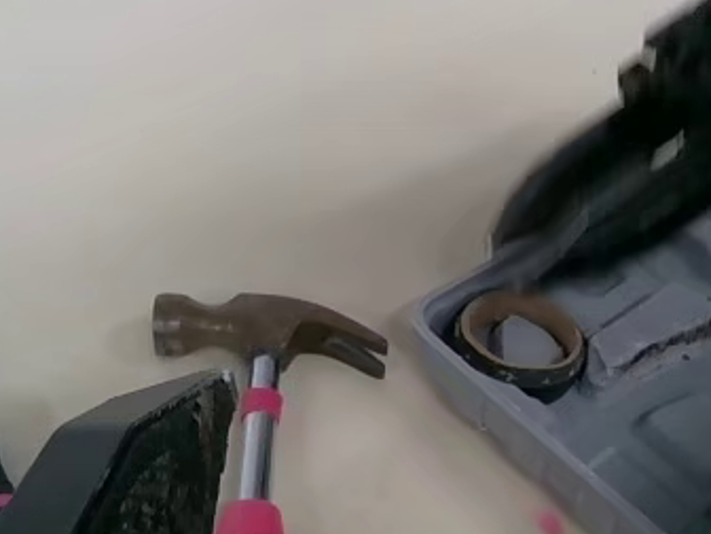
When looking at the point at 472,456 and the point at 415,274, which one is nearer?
the point at 472,456

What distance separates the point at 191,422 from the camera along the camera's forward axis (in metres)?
0.089

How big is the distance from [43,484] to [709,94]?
212mm

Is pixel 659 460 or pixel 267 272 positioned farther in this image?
pixel 267 272

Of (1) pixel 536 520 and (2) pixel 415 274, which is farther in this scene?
(2) pixel 415 274

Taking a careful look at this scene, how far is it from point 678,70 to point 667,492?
0.392ft

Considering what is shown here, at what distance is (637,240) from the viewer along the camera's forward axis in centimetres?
26.4

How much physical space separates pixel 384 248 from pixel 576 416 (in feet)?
0.319

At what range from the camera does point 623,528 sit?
0.204m

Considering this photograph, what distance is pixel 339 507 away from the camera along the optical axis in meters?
0.220

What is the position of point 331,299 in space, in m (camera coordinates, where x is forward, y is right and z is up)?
(0.281, -0.007, -0.011)

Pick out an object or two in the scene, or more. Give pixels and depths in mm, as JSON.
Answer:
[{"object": "tape roll", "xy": [521, 344], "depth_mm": 253}]

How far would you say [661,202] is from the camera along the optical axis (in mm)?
254

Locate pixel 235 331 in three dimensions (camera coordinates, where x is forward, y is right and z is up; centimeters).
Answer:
(25.1, -3.5, -2.0)

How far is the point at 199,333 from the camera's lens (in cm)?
25.2

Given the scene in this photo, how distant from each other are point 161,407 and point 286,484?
150 millimetres

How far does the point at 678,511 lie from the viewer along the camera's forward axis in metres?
0.211

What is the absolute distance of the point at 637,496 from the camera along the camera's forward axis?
0.215 m
